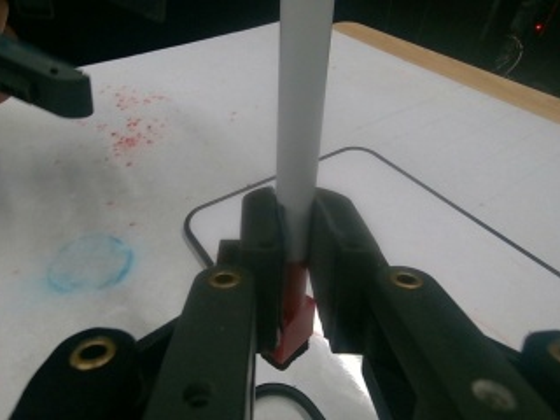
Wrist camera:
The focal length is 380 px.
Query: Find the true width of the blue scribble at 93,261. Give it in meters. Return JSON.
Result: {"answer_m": 0.048}
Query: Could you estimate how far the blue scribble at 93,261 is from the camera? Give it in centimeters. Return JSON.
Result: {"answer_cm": 22.4}
